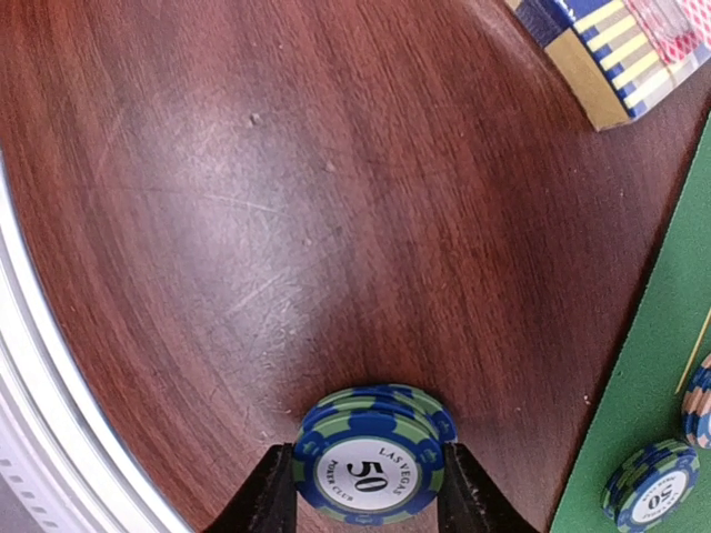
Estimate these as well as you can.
From the camera, how far is point x=357, y=398 (millimetres)? Roughly is fine.
~91 mm.
How far into the scene is point x=508, y=303, counting from the camera (millimetres)? Roughly is fine.
~95 mm.
need distance point x=431, y=388 to point x=439, y=321
Use millimetres. Roughly is fine.
~20 mm.
